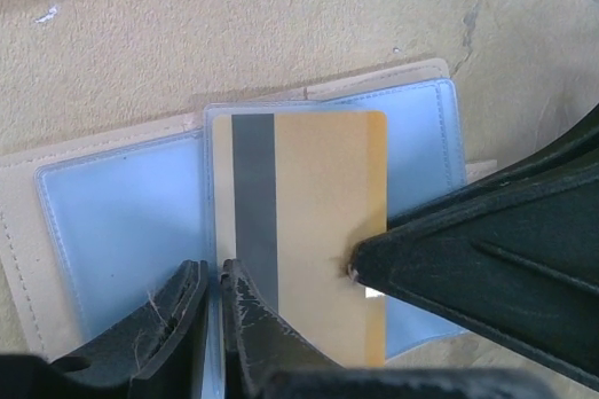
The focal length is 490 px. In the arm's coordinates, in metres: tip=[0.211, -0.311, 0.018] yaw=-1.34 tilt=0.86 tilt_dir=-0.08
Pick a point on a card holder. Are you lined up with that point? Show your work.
Card holder: pixel (113, 231)
Going straight down, the gripper lands at: (205, 266)
Gap right in the picture ≈ -0.029 m
Gap up in the picture ≈ 0.013 m
Picture right, in the arm's axes = (cos(yaw), sin(yaw)) = (cos(-1.34), sin(-1.34)) = (0.229, -0.973)
Picture up, in the arm's axes = (-sin(yaw), cos(yaw)) = (0.973, 0.229)
Move = gap right × picture right + gap up × picture up = -0.029 × (0.229, -0.973) + 0.013 × (0.973, 0.229) = (0.006, 0.031) m
Target = tip + move = (0.211, -0.311) + (0.006, 0.031) = (0.217, -0.280) m
Length of the move = √(0.006² + 0.031²) = 0.032 m
Lined up (within 0.02 m)? 0.032 ≥ 0.02, so no
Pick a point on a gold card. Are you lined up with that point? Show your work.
Gold card: pixel (320, 185)
Going straight down, the gripper lands at: (205, 266)
Gap right in the picture ≈ 0.033 m
Gap up in the picture ≈ 0.026 m
Picture right, in the arm's axes = (cos(yaw), sin(yaw)) = (cos(-1.34), sin(-1.34)) = (0.229, -0.973)
Picture up, in the arm's axes = (-sin(yaw), cos(yaw)) = (0.973, 0.229)
Move = gap right × picture right + gap up × picture up = 0.033 × (0.229, -0.973) + 0.026 × (0.973, 0.229) = (0.033, -0.026) m
Target = tip + move = (0.211, -0.311) + (0.033, -0.026) = (0.244, -0.337) m
Length of the move = √(0.033² + (-0.026)²) = 0.042 m
Lined up (within 0.02 m)? 0.042 ≥ 0.02, so no
